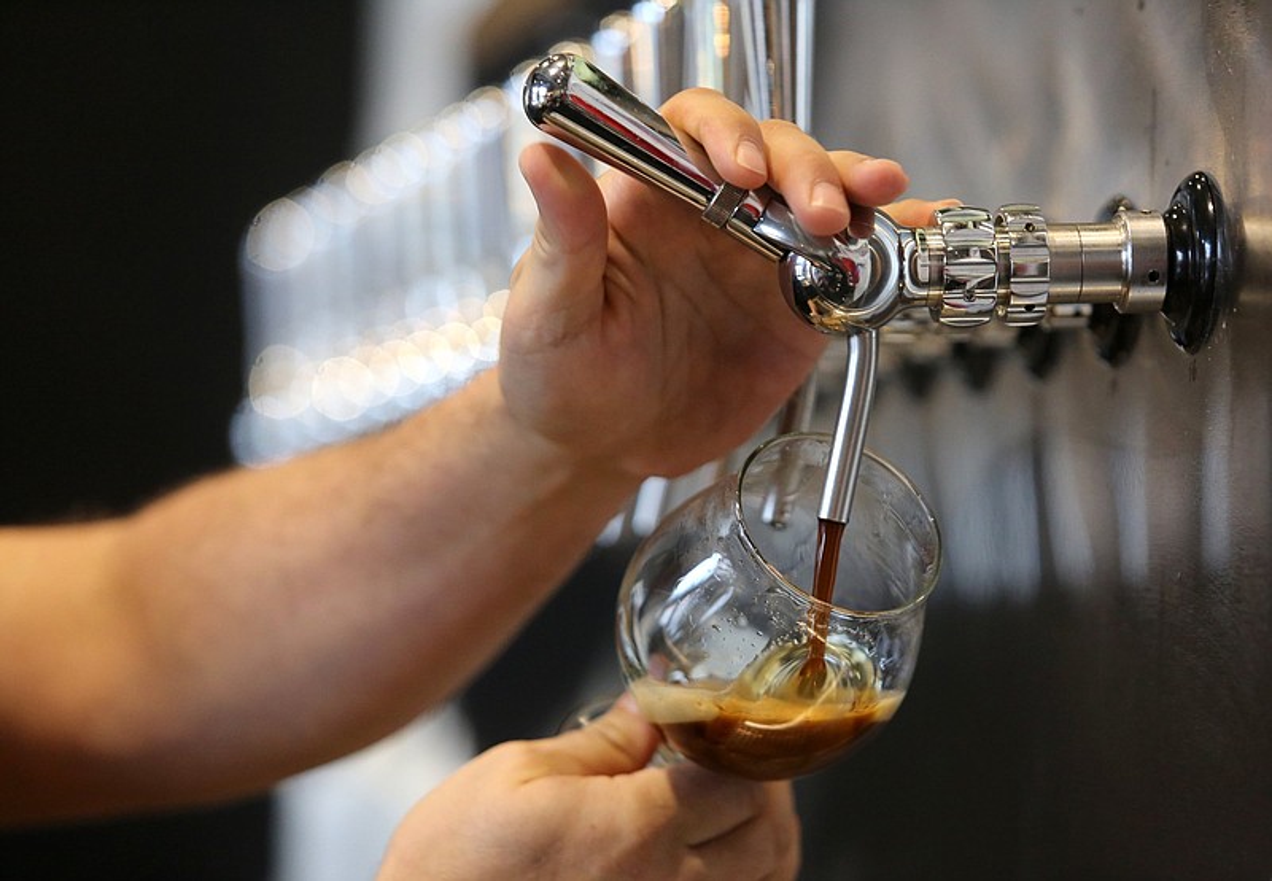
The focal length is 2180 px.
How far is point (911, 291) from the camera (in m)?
0.562
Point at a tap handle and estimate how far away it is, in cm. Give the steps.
Position in the image: (743, 213)
Edges: (530, 73), (892, 309)
Size in pixels = √((892 - 530)² + (309 - 73)²) = 432 px
Real size ≈ 11.2 cm
Depth = focal length · real size / size in pixels = 2180 · 11.2 / 432 = 56.5 cm
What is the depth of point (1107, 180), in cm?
63.7
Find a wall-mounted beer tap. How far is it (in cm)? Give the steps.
Position in the image: (916, 260)
Edges: (530, 116), (1217, 307)
Size in pixels = √((1217 - 530)² + (307 - 116)²) = 713 px
Real size ≈ 18.5 cm
Depth = focal length · real size / size in pixels = 2180 · 18.5 / 713 = 56.6 cm
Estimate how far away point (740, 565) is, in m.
0.568
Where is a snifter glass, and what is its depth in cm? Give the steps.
Position in the image: (771, 619)
Edges: (673, 749), (892, 469)
Size in pixels = √((892 - 673)² + (749 - 469)²) = 355 px
Real size ≈ 9.5 cm
Depth = focal length · real size / size in pixels = 2180 · 9.5 / 355 = 58.3 cm
